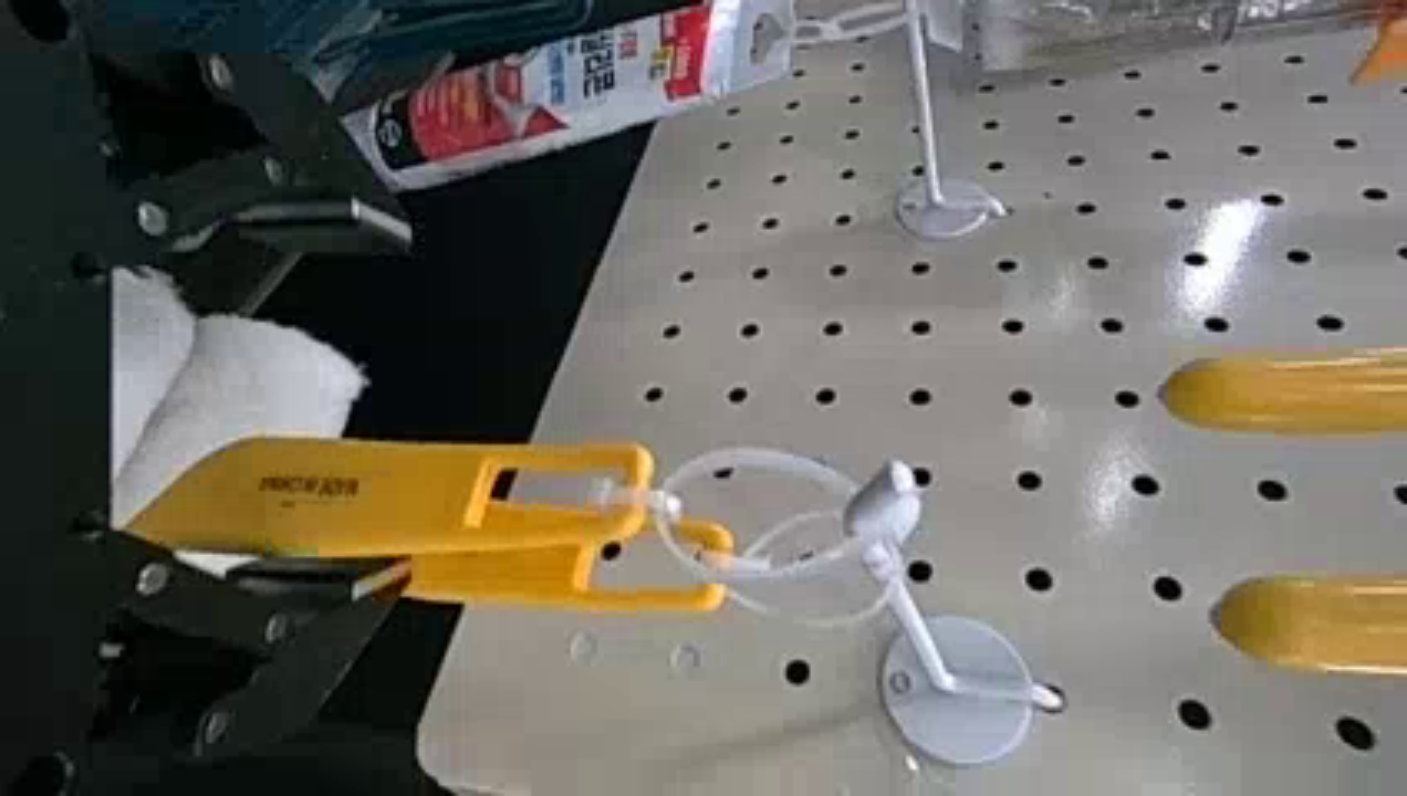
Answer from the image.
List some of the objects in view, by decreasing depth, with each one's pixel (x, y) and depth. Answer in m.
- red and white package: [452, 127], 0.253 m
- white cloth: [240, 379], 0.171 m
- white cloth: [154, 333], 0.151 m
- yellow handle: [545, 575], 0.135 m
- white metal hook: [887, 509], 0.092 m

